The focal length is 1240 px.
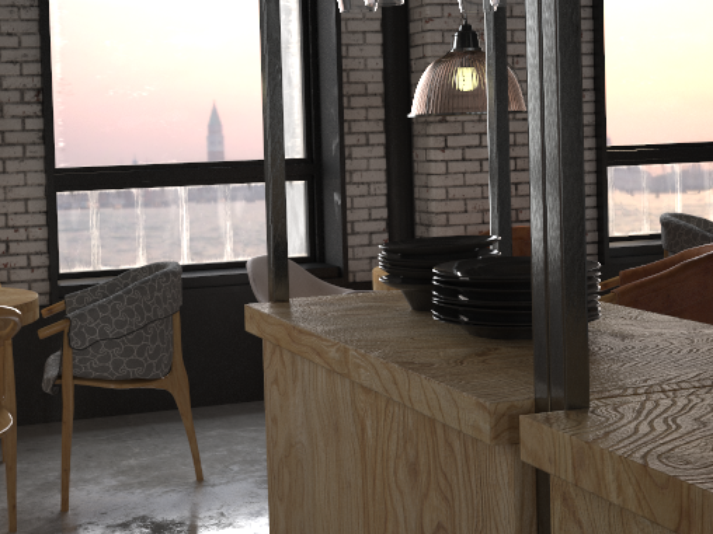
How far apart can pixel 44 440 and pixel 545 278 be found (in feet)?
15.0

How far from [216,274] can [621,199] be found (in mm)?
2708

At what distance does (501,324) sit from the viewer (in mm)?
2207

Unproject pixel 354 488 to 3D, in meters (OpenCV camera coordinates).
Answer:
(-0.01, 0.41, 2.36)

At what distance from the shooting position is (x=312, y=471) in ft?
8.44

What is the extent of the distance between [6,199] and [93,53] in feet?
3.13

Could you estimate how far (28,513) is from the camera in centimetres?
475

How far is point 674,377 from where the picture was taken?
1.91 m

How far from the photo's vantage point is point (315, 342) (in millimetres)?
2396

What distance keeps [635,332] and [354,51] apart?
462 cm

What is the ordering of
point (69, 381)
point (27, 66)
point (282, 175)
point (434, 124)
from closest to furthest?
point (282, 175) → point (69, 381) → point (27, 66) → point (434, 124)

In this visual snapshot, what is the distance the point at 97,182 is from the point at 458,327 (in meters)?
4.36

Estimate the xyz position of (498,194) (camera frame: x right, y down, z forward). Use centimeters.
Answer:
(34, -18, 303)

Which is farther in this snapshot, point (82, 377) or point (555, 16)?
point (82, 377)

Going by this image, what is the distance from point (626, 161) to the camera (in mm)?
7744

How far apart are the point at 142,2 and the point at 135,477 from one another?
8.73 ft

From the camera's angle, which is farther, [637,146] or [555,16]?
[637,146]

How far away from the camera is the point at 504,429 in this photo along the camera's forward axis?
177 cm

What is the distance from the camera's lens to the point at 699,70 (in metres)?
7.94

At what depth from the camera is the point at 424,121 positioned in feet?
21.8

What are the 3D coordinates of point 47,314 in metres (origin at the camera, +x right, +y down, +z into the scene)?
(-1.31, 0.20, 5.23)

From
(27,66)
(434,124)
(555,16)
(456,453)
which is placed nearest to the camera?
(555,16)

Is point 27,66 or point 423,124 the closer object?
point 27,66
